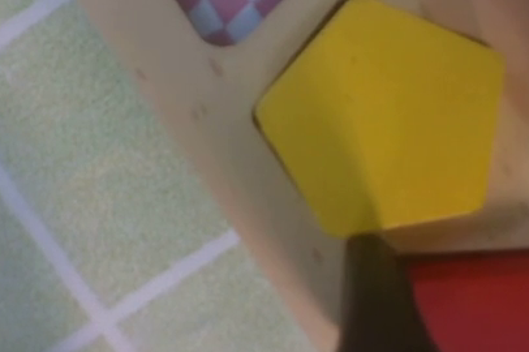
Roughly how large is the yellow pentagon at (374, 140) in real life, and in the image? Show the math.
True span ≈ 3.6 cm
Edge pixels: (336, 235), (425, 19)
Apparent span = √((425 − 336)² + (235 − 19)²) = 234 px
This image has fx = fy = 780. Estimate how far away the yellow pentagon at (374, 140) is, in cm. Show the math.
Distance = focal length × true span / apparent span = 780 × 3.6 / 234 = 12.0 cm
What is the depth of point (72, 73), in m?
0.131
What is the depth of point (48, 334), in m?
0.138
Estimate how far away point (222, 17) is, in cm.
12.8
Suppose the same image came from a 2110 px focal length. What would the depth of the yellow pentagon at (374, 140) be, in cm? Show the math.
Distance = focal length × true span / apparent span = 2110 × 3.6 / 234 = 32.5 cm
